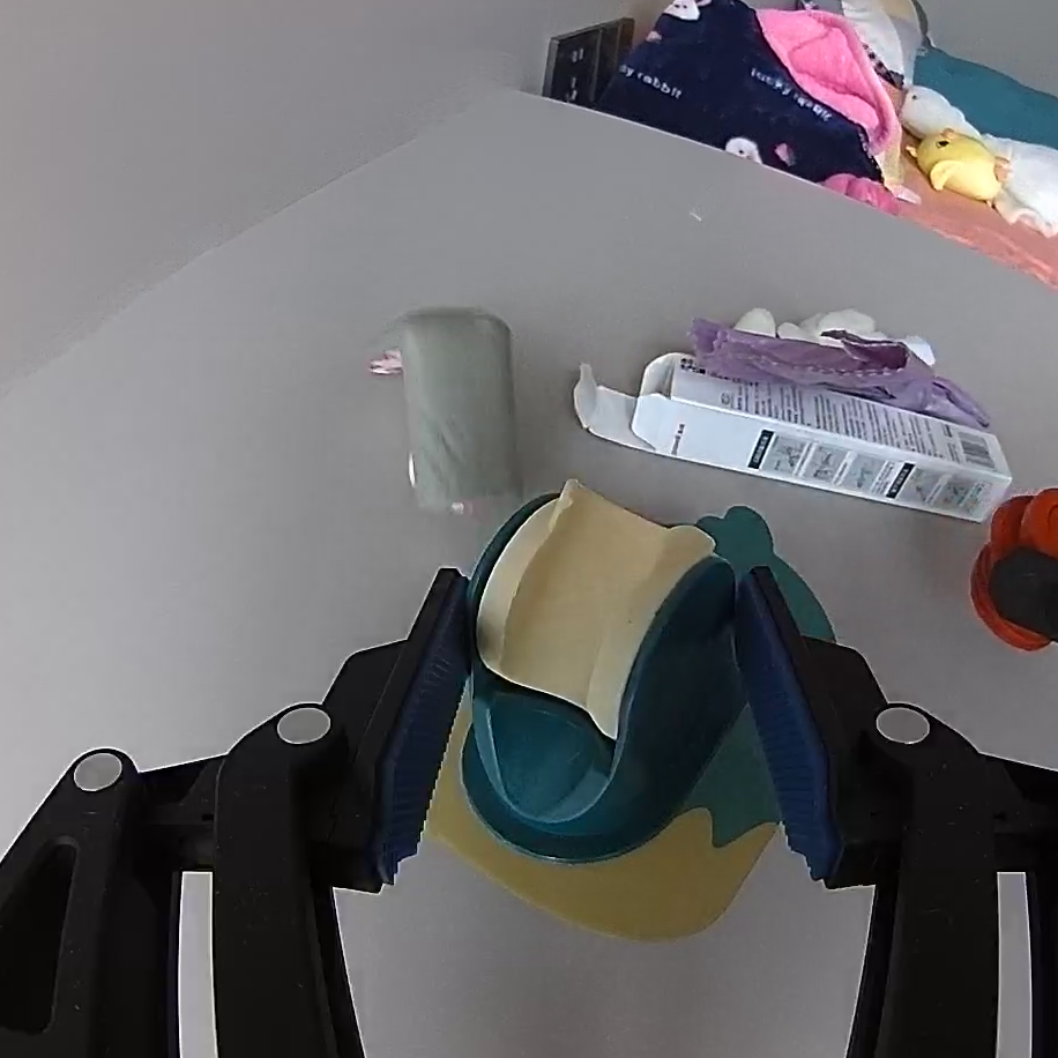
<question>In this photo, which way must the white box at <812, 437> travel vertically to reach the pink cover at <819, 45>: up or down?</question>
<answer>up</answer>
<question>Does the white box at <812, 437> have a width below 80 mm? (yes/no)</question>
<answer>Yes.</answer>
<question>Toward the pink cover at <819, 45>: does the white box at <812, 437> go closer to the camera or farther from the camera?</question>
<answer>farther</answer>
<question>which way must the white box at <812, 437> travel sideways to end up centred in the photo?</question>
<answer>left</answer>
